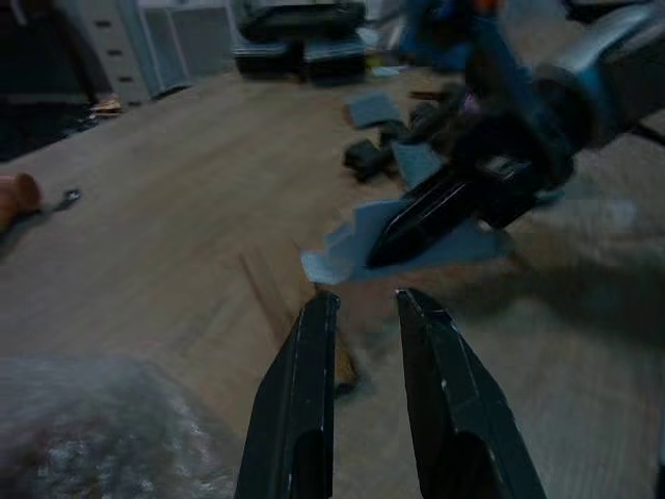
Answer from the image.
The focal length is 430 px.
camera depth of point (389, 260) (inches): 10.3
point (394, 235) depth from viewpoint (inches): 10.0
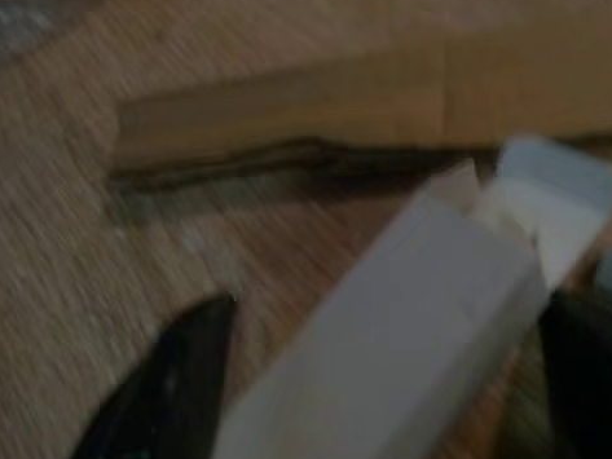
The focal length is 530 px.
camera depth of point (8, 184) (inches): 6.6
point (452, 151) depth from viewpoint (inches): 4.9
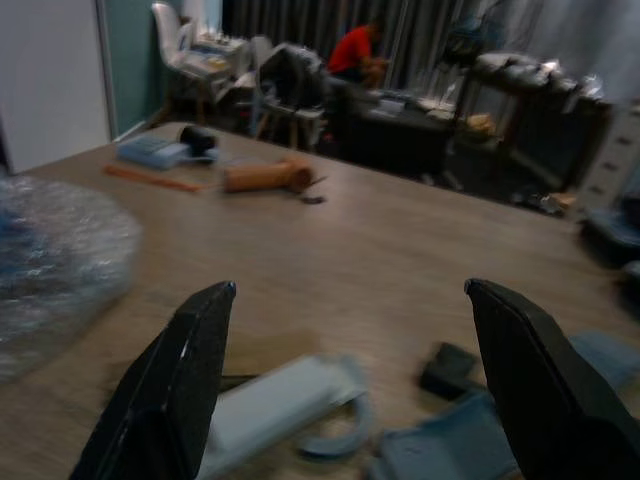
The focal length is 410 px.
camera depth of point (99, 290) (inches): 12.0
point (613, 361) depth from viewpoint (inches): 12.9
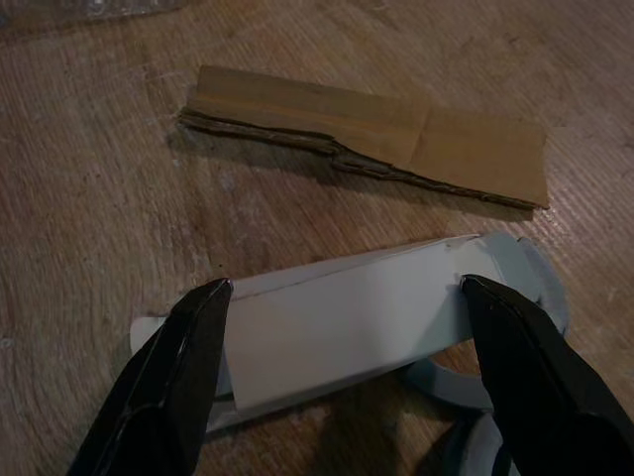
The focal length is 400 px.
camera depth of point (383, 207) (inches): 6.1
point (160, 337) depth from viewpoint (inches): 3.0
